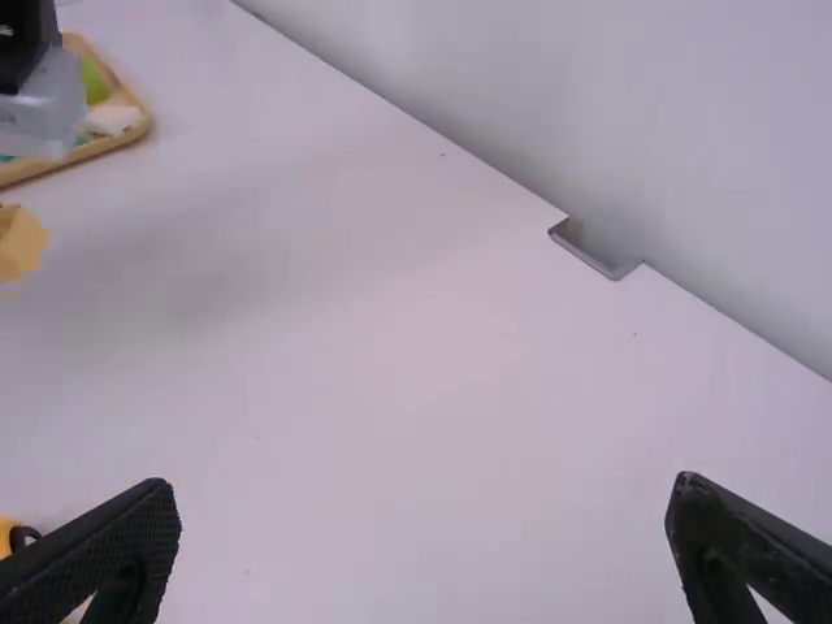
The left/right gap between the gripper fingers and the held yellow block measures 18.9 cm to the left.
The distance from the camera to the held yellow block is 23.8 cm.
